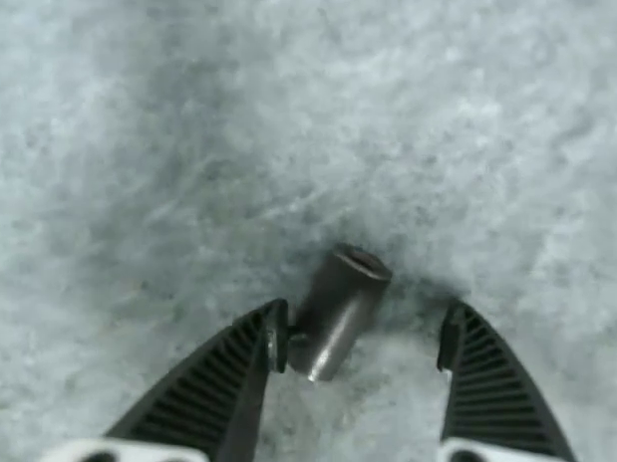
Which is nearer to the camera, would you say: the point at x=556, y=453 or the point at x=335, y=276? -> the point at x=556, y=453
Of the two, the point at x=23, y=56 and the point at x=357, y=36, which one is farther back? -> the point at x=23, y=56
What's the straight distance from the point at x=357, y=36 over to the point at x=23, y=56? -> approx. 4.0 in
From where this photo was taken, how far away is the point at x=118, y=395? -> approx. 5.6 in
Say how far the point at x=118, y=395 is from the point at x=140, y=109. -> approx. 3.4 in
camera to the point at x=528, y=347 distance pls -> approx. 4.2 in
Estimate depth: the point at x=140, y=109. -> approx. 5.0 in
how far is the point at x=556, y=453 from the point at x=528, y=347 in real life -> approx. 1.4 in
